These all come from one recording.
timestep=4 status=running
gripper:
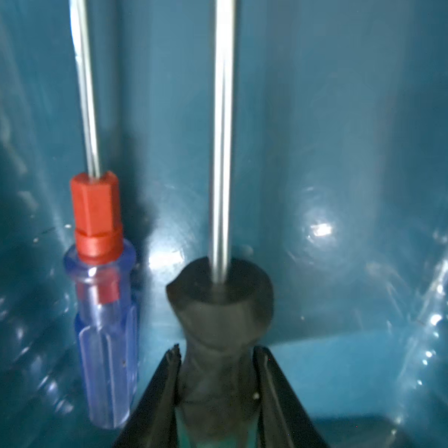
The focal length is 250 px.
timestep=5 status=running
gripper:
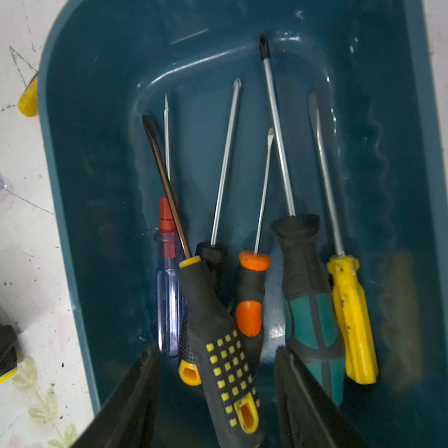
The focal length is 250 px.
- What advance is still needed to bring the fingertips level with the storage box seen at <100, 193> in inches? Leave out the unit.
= 3.1
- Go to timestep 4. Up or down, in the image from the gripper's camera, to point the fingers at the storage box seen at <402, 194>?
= up
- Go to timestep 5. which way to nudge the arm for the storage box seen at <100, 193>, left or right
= left
